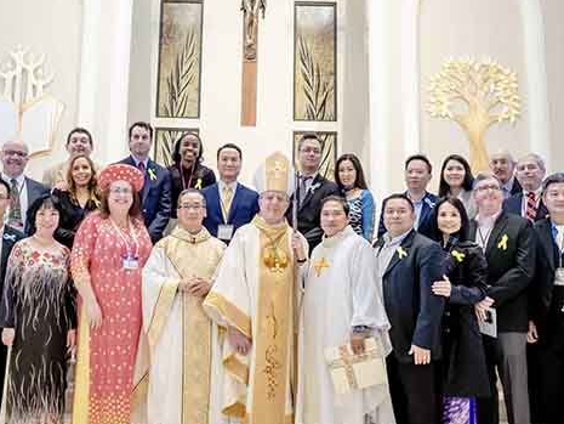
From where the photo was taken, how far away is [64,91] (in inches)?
301

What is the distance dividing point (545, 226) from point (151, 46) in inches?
245

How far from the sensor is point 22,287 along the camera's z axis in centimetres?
327

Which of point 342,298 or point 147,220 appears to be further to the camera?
point 147,220

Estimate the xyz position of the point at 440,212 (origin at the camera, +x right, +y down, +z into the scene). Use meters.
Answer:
(0.75, 0.00, 3.40)

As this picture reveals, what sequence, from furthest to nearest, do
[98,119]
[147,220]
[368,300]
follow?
1. [98,119]
2. [147,220]
3. [368,300]

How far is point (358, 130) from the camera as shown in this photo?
8.58 meters

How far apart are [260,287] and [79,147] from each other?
1.53 metres

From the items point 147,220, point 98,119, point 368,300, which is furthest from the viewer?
point 98,119

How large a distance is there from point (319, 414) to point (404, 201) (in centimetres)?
107

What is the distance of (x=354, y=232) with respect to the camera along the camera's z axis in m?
3.67

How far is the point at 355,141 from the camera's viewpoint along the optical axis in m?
8.57

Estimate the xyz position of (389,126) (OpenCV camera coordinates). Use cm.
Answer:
(120, -95, 790)

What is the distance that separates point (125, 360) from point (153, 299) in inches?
12.5

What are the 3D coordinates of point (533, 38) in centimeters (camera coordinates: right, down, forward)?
(284, -197, 806)

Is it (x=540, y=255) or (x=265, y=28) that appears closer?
(x=540, y=255)

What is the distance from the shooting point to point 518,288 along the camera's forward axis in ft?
10.9

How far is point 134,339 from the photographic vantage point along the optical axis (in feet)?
11.3

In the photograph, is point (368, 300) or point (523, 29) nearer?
point (368, 300)

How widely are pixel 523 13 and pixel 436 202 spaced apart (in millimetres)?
5031

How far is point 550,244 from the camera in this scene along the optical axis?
3.45 metres

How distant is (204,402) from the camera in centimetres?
344

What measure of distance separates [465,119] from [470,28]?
112 cm
